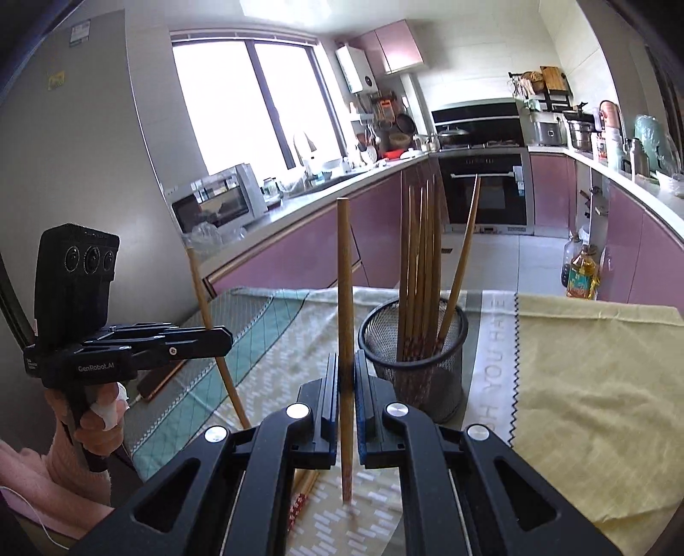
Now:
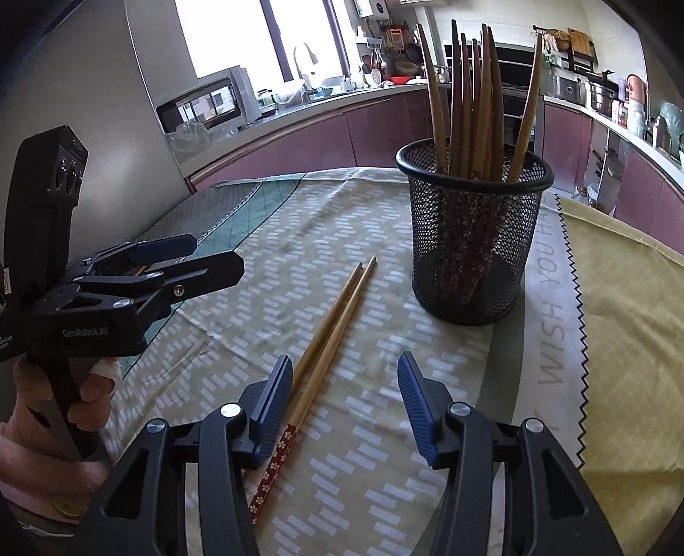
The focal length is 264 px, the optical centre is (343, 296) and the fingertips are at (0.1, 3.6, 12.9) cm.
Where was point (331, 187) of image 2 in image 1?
[329, 310]
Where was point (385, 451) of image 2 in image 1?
[358, 508]
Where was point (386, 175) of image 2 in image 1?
[372, 297]
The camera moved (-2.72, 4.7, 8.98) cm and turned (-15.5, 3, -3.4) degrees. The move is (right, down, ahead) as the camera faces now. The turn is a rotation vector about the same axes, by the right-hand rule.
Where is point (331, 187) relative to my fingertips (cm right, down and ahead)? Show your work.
Match in image 1: (329, 310)
Lens distortion: too large to triangulate
Estimated depth: about 32.1 cm
Right of the camera: about -1.5 cm
Down from the camera: about -14.0 cm
From the fingertips = (right, down, depth) - fingertips = (-1.5, -14.0, 32.1) - (0.1, 3.6, 12.9) = (-1.6, -17.6, 19.2) cm
Is that point where the fingertips would close? no
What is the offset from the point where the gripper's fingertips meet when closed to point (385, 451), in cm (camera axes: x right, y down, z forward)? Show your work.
Match in image 1: (358, 508)
Lens distortion: too large to triangulate
Estimated depth: about 11.6 cm
Right of the camera: about 2.1 cm
Down from the camera: about 7.9 cm
From the fingertips = (right, down, depth) - fingertips = (2.1, 7.9, 11.6) - (0.1, 3.6, 12.9) = (2.0, 4.3, -1.3) cm
Is that point where the fingertips would close? no
